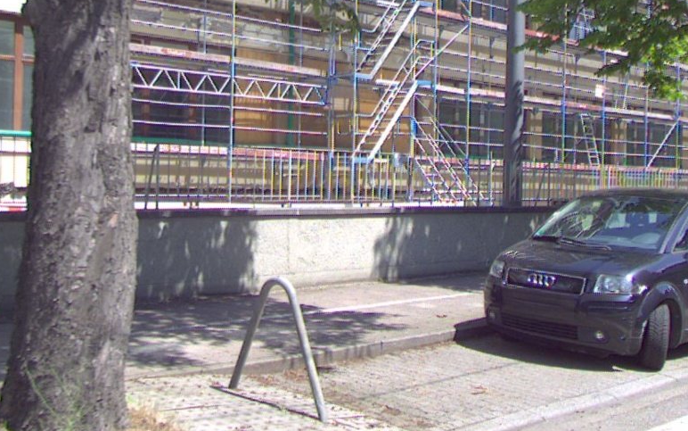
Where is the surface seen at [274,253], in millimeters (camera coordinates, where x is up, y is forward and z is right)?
(-455, 10961, -877)

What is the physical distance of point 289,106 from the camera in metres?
23.0

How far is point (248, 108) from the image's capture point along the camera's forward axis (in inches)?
878

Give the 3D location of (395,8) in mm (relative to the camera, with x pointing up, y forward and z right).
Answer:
(5245, 23315, 1317)

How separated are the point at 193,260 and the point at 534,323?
3.93 meters

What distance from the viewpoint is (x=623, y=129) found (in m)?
35.6

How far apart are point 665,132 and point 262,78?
25.7m

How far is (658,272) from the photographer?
7.92 m

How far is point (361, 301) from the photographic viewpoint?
10281 mm

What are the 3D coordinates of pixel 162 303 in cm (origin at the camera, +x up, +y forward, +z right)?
(-91, 939, -196)

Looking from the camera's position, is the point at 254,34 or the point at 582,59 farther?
the point at 582,59

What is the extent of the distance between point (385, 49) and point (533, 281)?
14.6 m

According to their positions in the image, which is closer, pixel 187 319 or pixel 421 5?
pixel 187 319

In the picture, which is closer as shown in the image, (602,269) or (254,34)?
(602,269)

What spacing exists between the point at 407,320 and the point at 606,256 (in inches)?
80.0

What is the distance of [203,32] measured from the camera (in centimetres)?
2078

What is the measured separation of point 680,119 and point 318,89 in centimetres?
1945

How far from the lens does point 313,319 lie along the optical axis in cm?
875

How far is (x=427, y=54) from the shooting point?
919 inches

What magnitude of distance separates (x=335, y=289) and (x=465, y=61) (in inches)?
728

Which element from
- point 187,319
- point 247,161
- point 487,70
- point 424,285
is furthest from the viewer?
point 487,70

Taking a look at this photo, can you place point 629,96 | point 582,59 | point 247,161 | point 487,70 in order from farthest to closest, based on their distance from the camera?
point 629,96
point 582,59
point 487,70
point 247,161

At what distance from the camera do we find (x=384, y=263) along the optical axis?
12430 millimetres
